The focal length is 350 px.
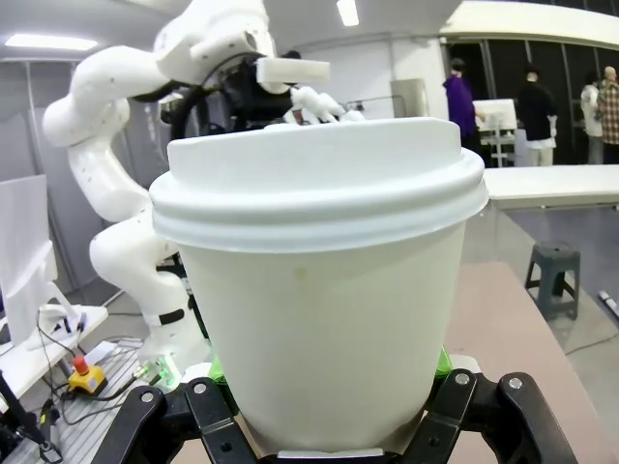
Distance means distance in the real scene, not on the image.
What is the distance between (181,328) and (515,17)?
6537 millimetres

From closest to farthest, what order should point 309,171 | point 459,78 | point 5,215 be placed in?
point 309,171 < point 5,215 < point 459,78

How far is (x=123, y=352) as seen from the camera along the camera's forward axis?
912mm

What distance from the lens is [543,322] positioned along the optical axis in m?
0.516

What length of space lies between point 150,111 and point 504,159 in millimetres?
4794

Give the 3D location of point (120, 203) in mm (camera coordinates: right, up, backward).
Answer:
(-405, 82, -678)

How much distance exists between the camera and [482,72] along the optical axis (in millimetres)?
5134

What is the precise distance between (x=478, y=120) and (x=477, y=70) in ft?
6.503

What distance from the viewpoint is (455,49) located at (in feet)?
16.832

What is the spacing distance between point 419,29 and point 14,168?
5.806 meters

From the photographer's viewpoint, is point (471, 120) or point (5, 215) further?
point (471, 120)

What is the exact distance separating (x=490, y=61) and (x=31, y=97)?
257.04 inches

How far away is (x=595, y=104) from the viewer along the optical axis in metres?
3.111

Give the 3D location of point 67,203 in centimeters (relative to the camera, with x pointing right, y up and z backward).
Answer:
(-232.9, 36.8, -281.0)

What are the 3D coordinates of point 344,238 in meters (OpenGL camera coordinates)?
(0.006, 0.001, -0.056)

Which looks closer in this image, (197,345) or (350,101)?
(197,345)

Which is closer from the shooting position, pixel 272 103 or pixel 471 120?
pixel 272 103

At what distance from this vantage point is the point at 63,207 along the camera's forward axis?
108.90 inches

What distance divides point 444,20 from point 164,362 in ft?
18.082

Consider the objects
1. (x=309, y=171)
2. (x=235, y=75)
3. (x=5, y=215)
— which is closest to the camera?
(x=309, y=171)

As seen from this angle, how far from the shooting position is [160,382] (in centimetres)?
71.1

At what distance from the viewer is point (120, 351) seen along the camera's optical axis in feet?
3.008

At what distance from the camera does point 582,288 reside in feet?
6.287
